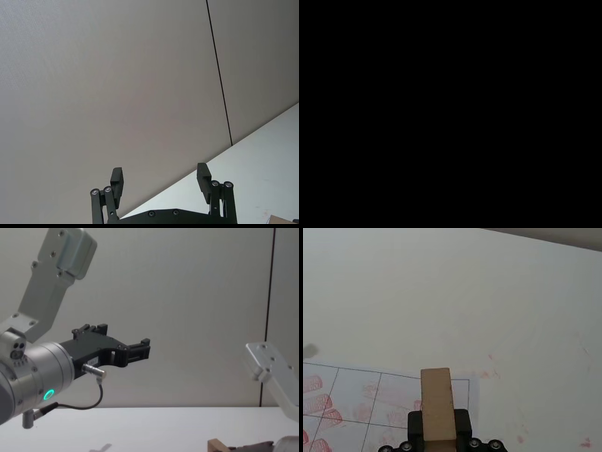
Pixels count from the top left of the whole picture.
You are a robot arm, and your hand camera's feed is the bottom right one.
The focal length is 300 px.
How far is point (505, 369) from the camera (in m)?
0.227
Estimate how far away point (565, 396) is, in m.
0.216
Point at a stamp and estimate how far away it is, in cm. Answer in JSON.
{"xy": [438, 405], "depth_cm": 16.5}
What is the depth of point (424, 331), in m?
0.244
